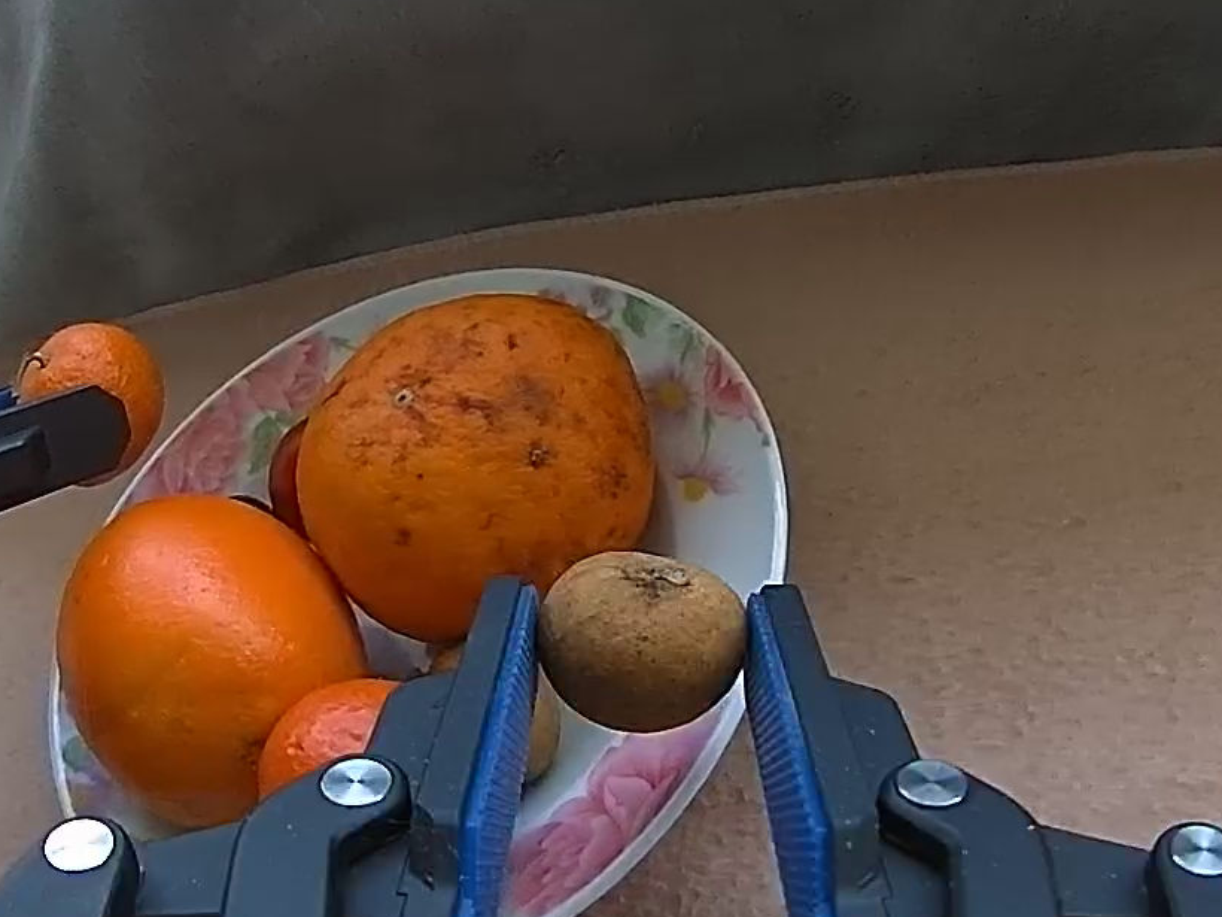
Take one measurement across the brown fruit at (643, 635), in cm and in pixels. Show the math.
Physical span: about 2.4 cm
Endpoints: (643, 552), (643, 734)
Span in the image = 734 - 552 = 182 px
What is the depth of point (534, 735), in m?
0.155
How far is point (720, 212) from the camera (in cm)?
26.1
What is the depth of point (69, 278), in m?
0.299
